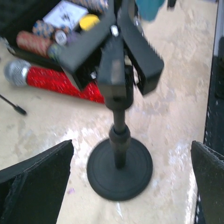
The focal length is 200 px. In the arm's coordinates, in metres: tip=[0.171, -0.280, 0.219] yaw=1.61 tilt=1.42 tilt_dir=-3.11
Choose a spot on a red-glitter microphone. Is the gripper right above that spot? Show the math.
Red-glitter microphone: pixel (58, 81)
Spot straight below the gripper: (130, 197)
Error right in the picture ≈ -0.140 m
Error up in the picture ≈ 0.193 m
Picture right, in the arm's axes = (cos(yaw), sin(yaw)) = (cos(1.61), sin(1.61)) = (-0.039, 0.999)
Picture up, in the arm's axes = (-sin(yaw), cos(yaw)) = (-0.999, -0.039)
Move = error right × picture right + error up × picture up = -0.140 × (-0.039, 0.999) + 0.193 × (-0.999, -0.039) = (-0.187, -0.147) m
Target = tip + move = (0.171, -0.280) + (-0.187, -0.147) = (-0.016, -0.427) m
Distance to move = √((-0.187)² + (-0.147)²) = 0.238 m
Lined up (within 0.02 m)? 0.238 ≥ 0.02, so no
